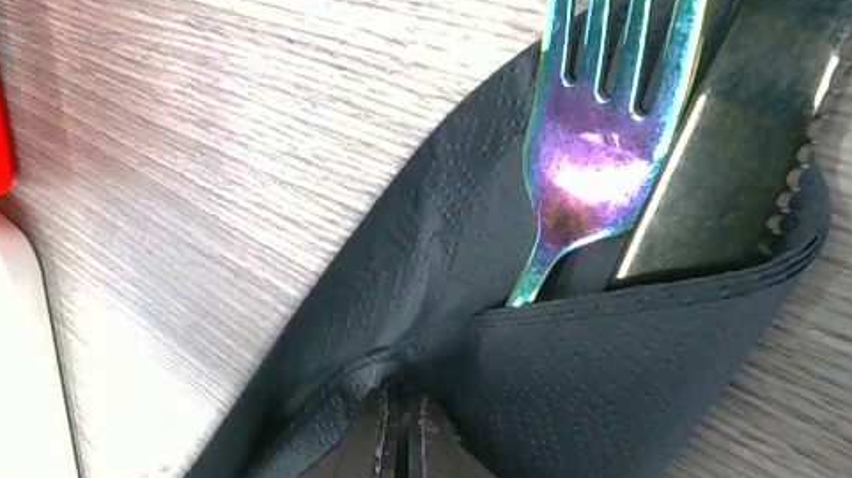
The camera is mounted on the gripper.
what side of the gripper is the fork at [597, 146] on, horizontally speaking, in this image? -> right
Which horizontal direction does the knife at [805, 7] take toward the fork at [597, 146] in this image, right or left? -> left
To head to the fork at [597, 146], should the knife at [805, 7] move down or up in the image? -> down
